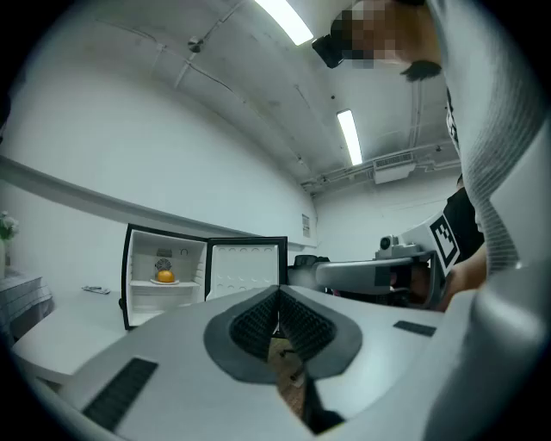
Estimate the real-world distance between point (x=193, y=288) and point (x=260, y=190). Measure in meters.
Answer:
1.64
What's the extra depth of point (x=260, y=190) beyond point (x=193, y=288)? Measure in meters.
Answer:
1.36
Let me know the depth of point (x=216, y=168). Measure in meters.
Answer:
1.44
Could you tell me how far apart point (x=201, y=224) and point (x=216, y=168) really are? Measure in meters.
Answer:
0.70
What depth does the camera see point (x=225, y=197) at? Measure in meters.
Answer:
1.49
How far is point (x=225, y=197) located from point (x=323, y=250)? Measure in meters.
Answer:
2.90
